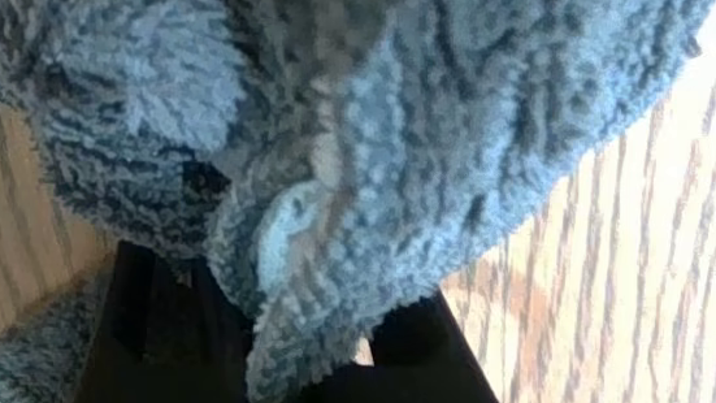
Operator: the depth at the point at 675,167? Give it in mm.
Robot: Maybe 189 millimeters.
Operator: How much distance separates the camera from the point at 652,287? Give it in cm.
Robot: 20.8 centimeters, roughly.
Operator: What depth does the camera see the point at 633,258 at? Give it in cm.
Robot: Estimated at 20.0 centimeters.
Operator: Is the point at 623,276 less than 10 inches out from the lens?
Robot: Yes.
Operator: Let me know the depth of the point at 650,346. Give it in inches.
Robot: 8.7 inches or so.
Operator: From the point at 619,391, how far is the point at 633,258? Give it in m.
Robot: My estimate is 0.043 meters.
